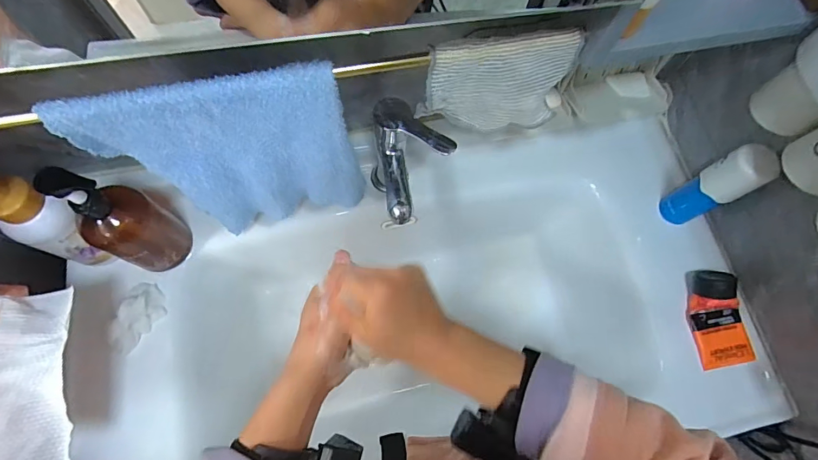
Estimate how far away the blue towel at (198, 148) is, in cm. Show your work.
Endpoints: (45, 127), (336, 83)
Real span ≈ 29.5 cm
Span in the image = sqrt((336 - 45)^2 + (127 - 83)^2) = 294 px
Focal length ≈ 420 px
Distance = focal length * real span / span in the image = 420 * 29.5 / 294 = 42.1 cm
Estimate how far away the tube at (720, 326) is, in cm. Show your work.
Endpoints: (704, 269), (728, 367)
Real span ≈ 13.4 cm
Span in the image = sqrt((728 - 704)^2 + (367 - 269)^2) = 101 px
Distance = focal length * real span / span in the image = 420 * 13.4 / 101 = 55.7 cm
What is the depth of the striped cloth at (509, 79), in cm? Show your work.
Endpoints: (415, 116), (583, 32)
Real span ≈ 17.2 cm
Span in the image = sqrt((583 - 415)^2 + (116 - 32)^2) = 188 px
Distance = focal length * real span / span in the image = 420 * 17.2 / 188 = 38.4 cm
